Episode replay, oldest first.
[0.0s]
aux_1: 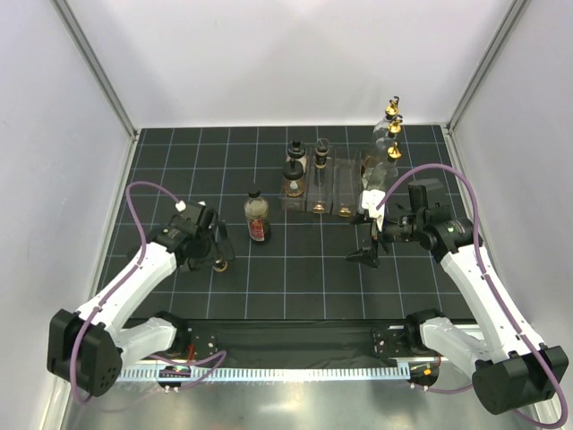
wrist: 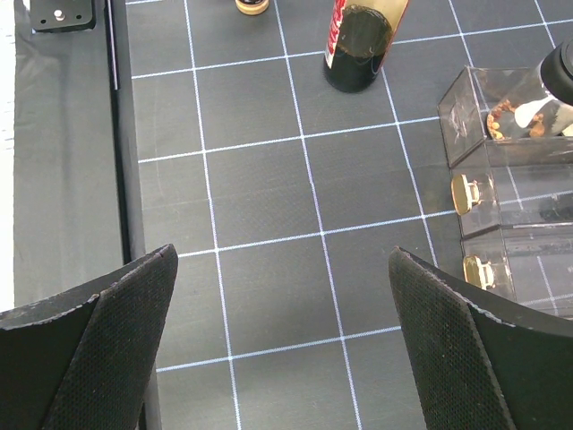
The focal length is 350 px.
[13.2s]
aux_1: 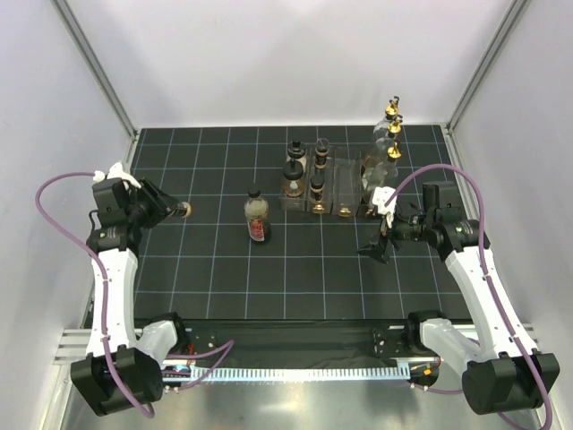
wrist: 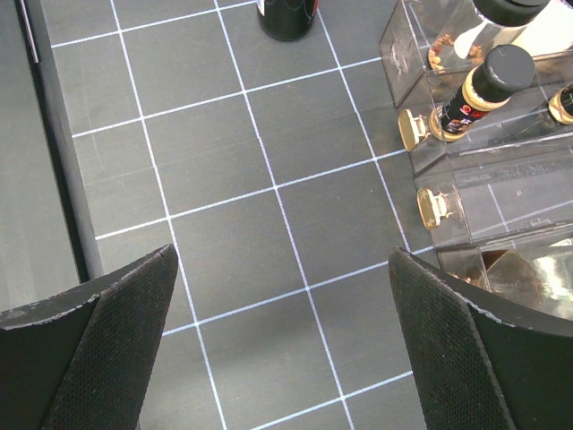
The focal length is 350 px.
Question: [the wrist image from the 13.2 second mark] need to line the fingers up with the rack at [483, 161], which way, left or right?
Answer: I'm going with right.

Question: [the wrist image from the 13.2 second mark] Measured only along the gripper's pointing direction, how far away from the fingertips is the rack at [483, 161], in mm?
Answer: 191 mm ahead.

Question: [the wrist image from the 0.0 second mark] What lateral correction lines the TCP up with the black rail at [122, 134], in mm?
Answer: For the black rail at [122, 134]: 182 mm left.

